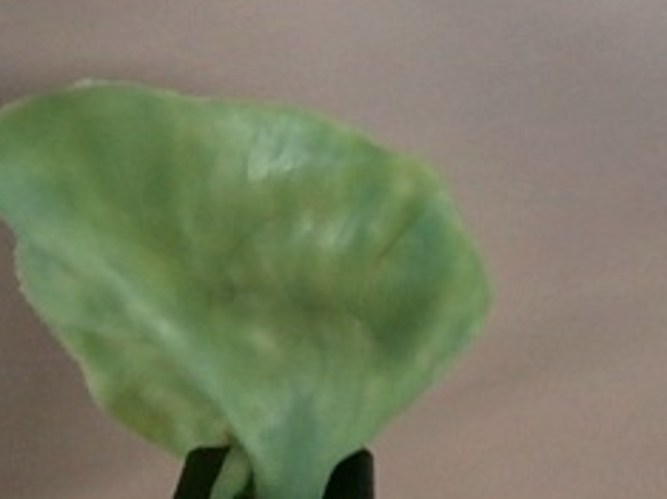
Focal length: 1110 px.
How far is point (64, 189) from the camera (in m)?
0.143
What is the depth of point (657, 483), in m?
0.290
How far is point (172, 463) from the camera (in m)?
0.263
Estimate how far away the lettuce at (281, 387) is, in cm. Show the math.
True size: about 5.0 cm
Endpoints: (154, 441), (488, 301)
Apparent size = sqrt((488 - 154)^2 + (441 - 301)^2) = 362 px
Depth = focal length * true size / apparent size = 1110 * 5.0 / 362 = 15.3 cm
